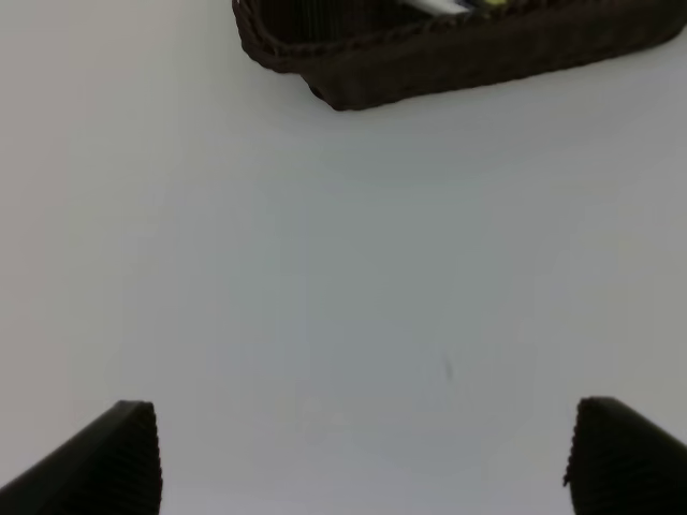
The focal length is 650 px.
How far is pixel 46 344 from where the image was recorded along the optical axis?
0.424 metres

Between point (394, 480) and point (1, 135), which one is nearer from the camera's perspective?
point (394, 480)

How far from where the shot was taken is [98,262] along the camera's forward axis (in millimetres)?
435

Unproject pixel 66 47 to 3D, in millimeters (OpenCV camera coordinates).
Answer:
(-208, -157, 483)

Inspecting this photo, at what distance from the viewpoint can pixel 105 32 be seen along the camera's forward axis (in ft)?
1.581

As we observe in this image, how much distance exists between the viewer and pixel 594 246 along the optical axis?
1.318 feet

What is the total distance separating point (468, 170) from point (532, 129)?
0.163ft

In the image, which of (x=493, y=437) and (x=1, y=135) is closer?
(x=493, y=437)

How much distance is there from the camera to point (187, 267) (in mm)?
428

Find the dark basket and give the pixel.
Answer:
(462, 59)

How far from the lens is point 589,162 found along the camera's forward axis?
1.364 ft

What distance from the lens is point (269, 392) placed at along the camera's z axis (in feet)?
1.313

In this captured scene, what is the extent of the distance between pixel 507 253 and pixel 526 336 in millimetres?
53

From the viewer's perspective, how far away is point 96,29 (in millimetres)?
484

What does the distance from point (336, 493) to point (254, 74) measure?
28.4cm

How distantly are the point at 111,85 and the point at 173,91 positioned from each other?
0.154 ft

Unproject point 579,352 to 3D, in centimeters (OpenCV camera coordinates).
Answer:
(13.5, 5.3, 38.6)
